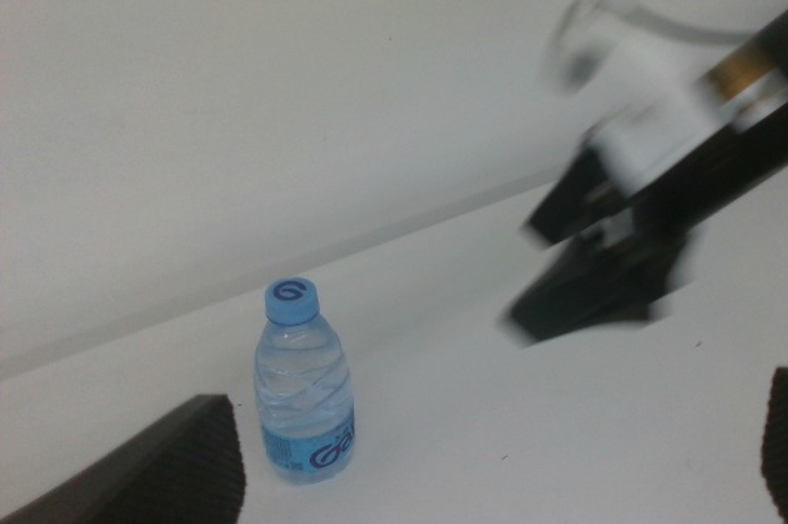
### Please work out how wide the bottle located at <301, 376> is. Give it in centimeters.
It's about 6.0 cm across.

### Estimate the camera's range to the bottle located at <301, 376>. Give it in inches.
It's 17.1 in away.

